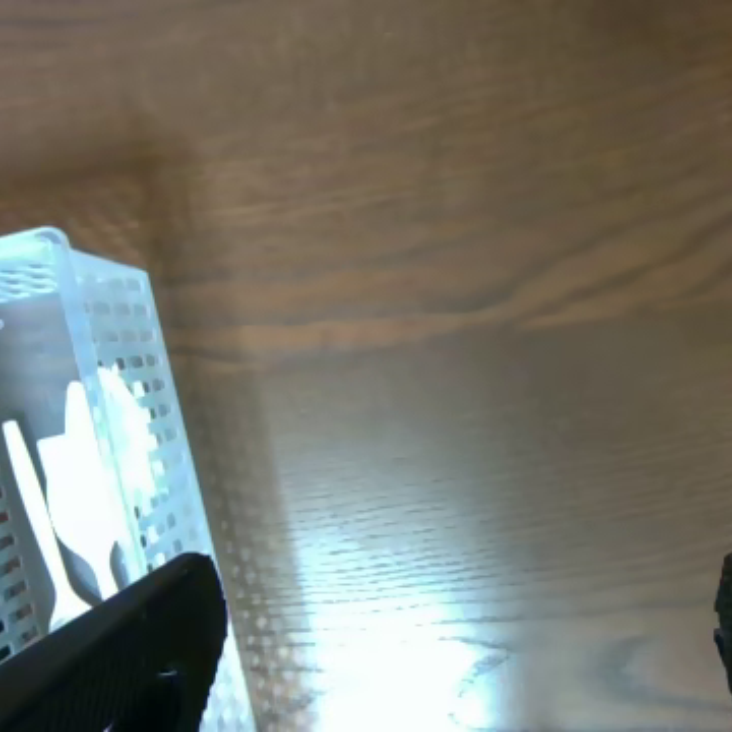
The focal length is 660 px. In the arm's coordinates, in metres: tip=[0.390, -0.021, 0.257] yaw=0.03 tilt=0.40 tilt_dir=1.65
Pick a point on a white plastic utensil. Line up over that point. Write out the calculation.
White plastic utensil: at (31, 489)
Spot straight below the gripper: (470, 411)
Error right in the image ≈ -0.242 m
Error up in the image ≈ -0.046 m
Image right, in the arm's axes = (cos(yaw), sin(yaw)) = (cos(0.03), sin(0.03)) = (1.000, 0.030)
Image up, in the arm's axes = (-sin(yaw), cos(yaw)) = (-0.030, 1.000)
Move = error right · image right + error up · image up = -0.242 · (1.000, 0.030) + (-0.046) · (-0.030, 1.000) = (-0.241, -0.053) m
New position = tip + move = (0.390, -0.021) + (-0.241, -0.053) = (0.149, -0.074) m
Length of the move = √((-0.241)² + (-0.053)²) = 0.247 m
Lined up before the move (within 0.02 m)? 0.247 ≥ 0.02, so no
